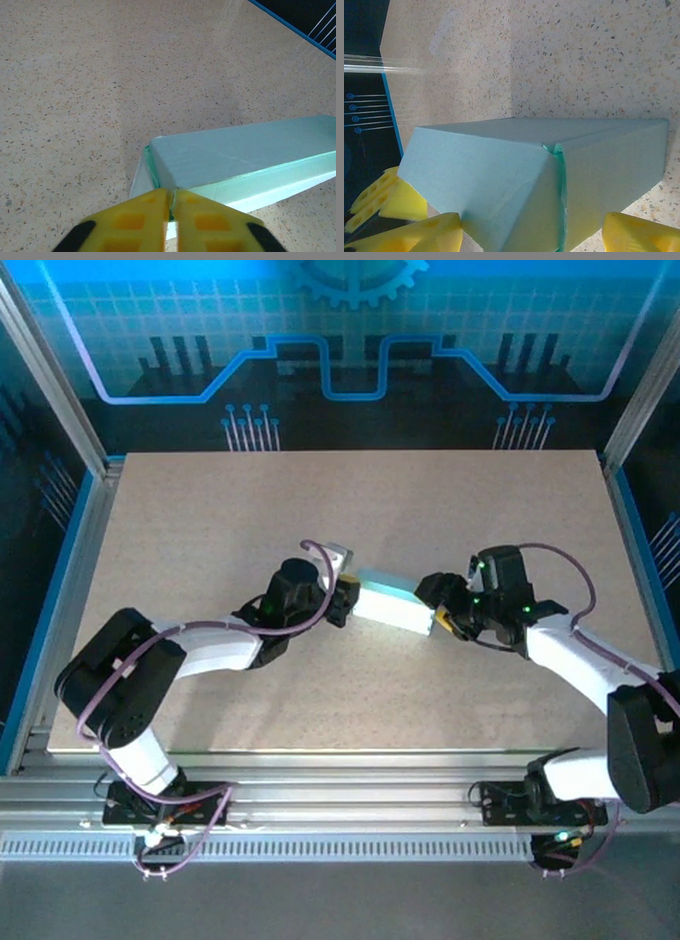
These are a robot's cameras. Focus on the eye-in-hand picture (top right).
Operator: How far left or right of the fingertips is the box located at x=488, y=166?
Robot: 1.8 cm left
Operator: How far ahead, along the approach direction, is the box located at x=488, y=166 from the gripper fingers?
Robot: approx. 1.0 cm
